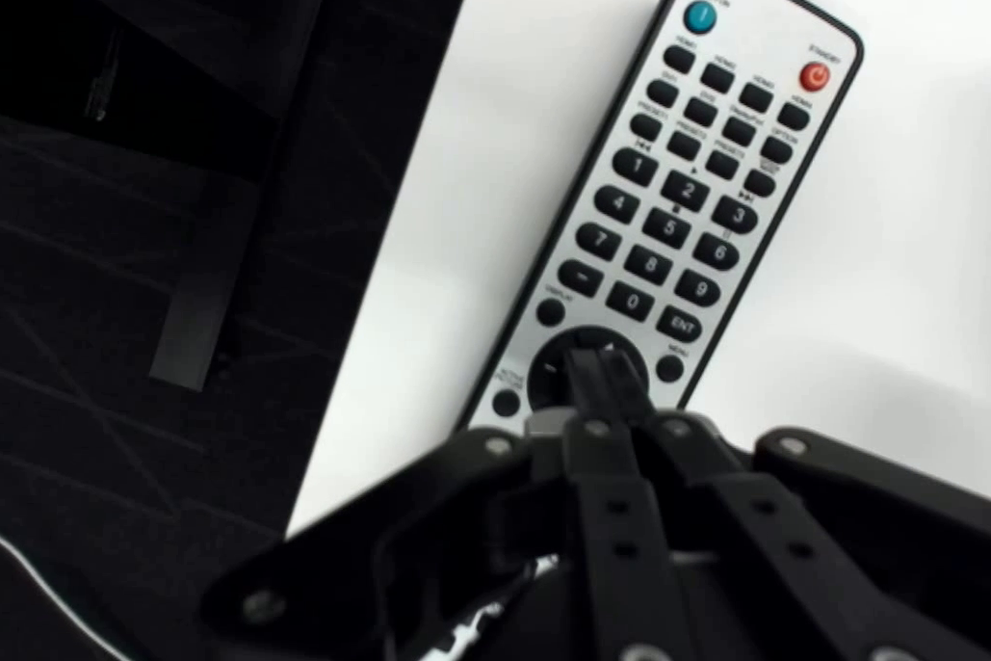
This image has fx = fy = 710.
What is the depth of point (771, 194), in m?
0.179
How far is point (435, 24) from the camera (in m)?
0.849
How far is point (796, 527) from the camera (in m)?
0.093
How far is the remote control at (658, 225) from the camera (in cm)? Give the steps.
Physical size ≈ 5.2 cm
Opposite edges: (573, 184), (753, 271)
Apparent size = √((753 - 573)² + (271 - 184)²) = 200 px
Depth = focal length × physical size / apparent size = 710 × 5.2 / 200 = 18.5 cm
